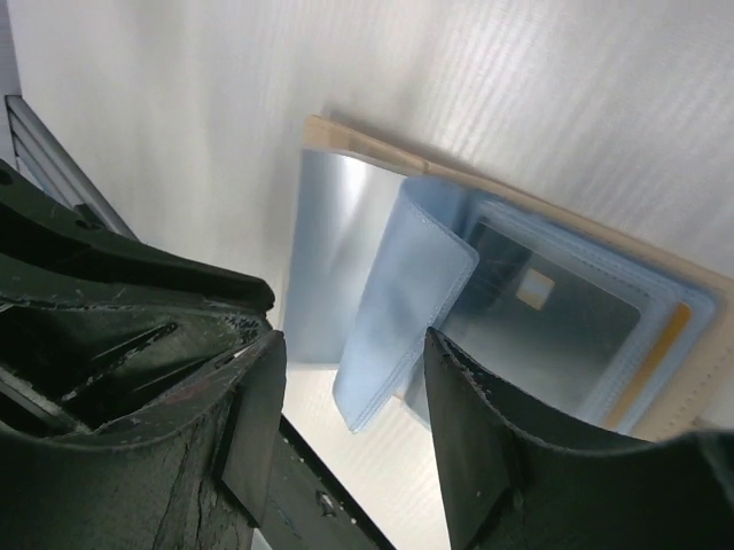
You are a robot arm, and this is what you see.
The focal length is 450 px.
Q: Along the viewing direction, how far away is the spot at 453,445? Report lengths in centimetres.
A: 10.3 centimetres
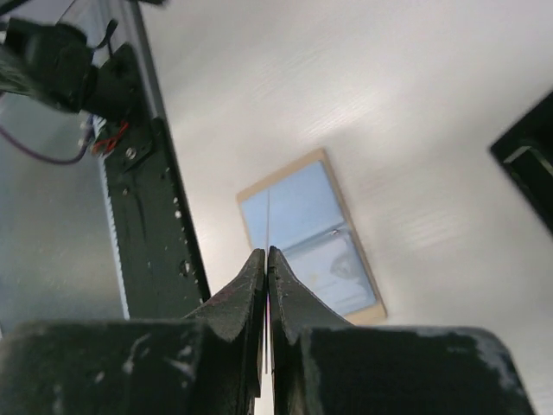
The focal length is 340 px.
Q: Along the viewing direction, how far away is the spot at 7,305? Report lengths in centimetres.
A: 58.4 centimetres
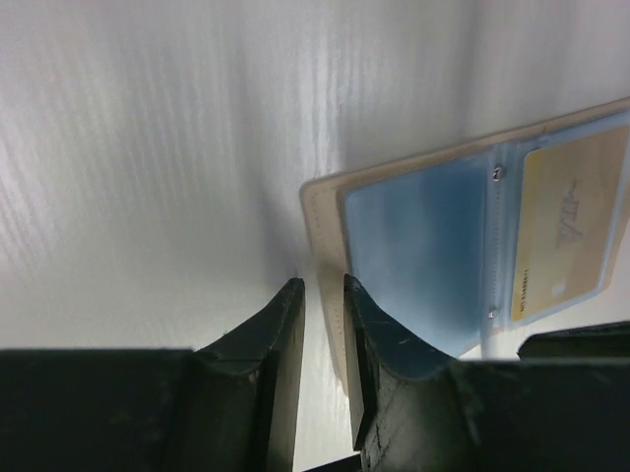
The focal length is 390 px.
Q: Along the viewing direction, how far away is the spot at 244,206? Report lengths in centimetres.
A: 13.1 centimetres
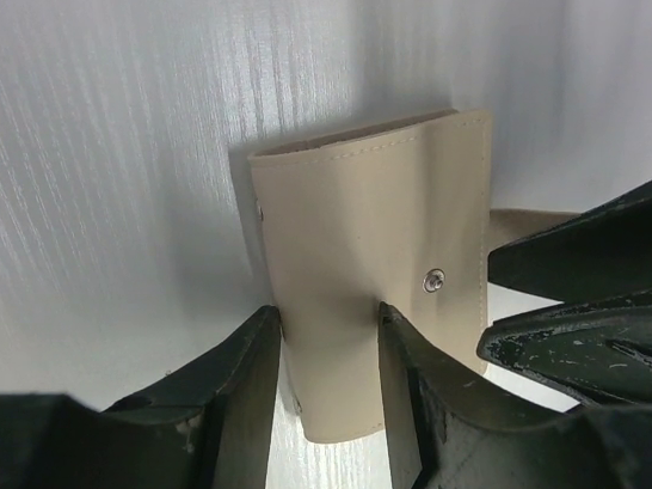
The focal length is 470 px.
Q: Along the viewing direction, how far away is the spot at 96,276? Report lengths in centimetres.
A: 12.4 centimetres
